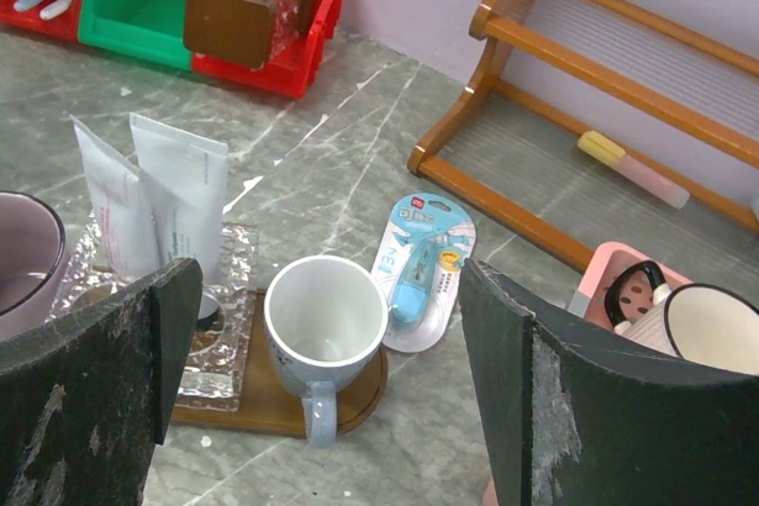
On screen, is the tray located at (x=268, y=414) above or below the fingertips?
Below
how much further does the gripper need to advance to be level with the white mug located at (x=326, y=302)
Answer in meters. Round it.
0.09 meters
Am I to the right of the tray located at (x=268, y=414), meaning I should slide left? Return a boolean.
True
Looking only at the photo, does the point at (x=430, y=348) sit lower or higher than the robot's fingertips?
Lower
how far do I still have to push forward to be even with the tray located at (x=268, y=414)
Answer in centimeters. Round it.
4 centimeters
